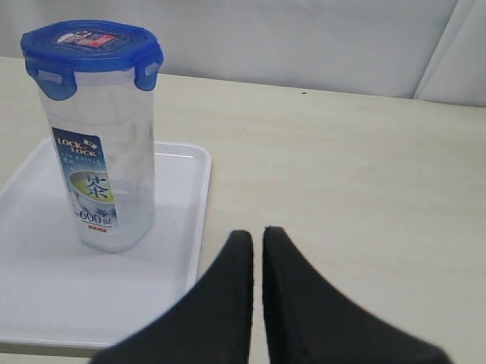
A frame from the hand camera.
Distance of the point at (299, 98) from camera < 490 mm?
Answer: No.
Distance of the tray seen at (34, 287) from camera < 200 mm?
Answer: No.
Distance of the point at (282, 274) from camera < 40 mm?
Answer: No.
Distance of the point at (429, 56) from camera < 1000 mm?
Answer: Yes.
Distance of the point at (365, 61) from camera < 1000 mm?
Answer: Yes.
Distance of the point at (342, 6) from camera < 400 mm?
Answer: No.
